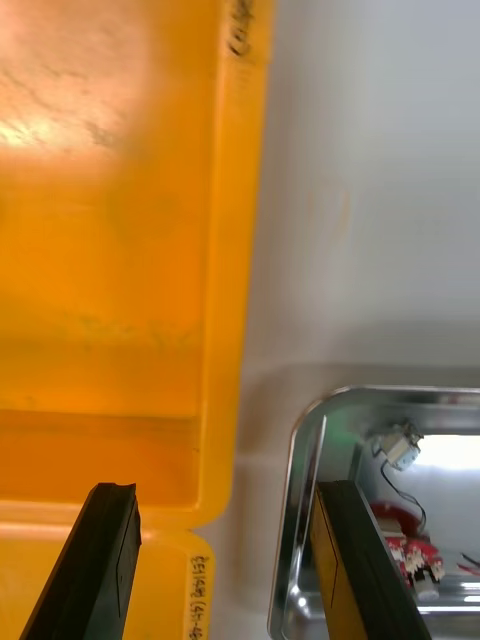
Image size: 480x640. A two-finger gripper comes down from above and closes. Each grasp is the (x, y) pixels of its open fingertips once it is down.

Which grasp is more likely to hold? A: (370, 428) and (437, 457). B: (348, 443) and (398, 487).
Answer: A

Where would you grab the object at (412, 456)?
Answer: [[373, 425], [426, 466]]

